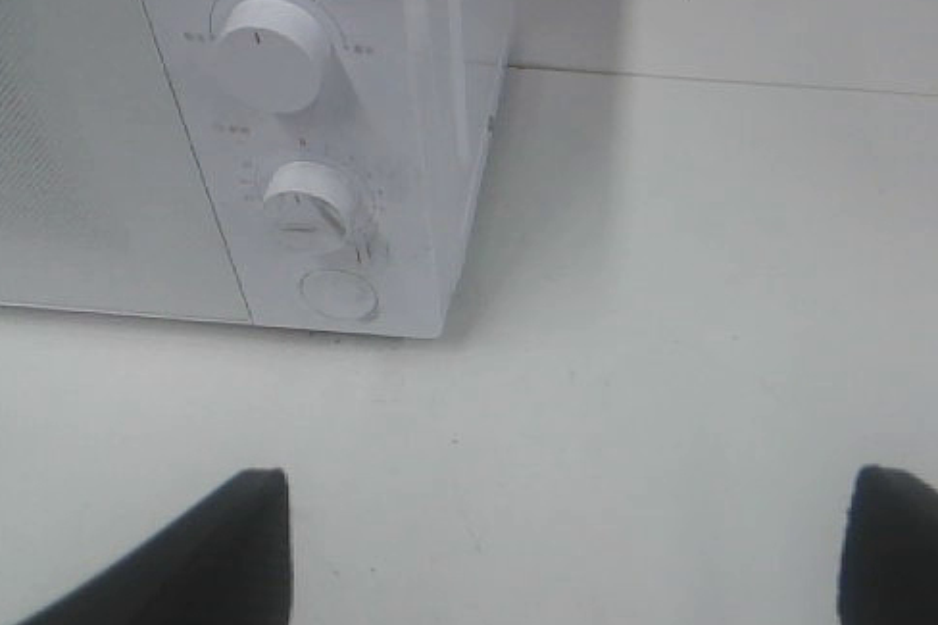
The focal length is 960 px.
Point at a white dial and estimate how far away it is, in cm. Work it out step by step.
Pixel: (273, 50)
Edge pixels: (252, 107), (291, 2)
Apparent size = √((291 - 252)² + (107 - 2)²) = 112 px
Actual size ≈ 4.0 cm
Distance from the camera = focal length × actual size / apparent size = 960 × 4.0 / 112 = 34.3 cm
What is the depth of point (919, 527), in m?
0.10
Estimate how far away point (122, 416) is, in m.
0.45
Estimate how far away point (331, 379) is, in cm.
47.1
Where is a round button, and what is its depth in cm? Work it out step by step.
Pixel: (337, 295)
Edge pixels: (302, 295), (375, 295)
Apparent size = 375 - 302 = 73 px
Actual size ≈ 3.5 cm
Distance from the camera = focal length × actual size / apparent size = 960 × 3.5 / 73 = 46.0 cm
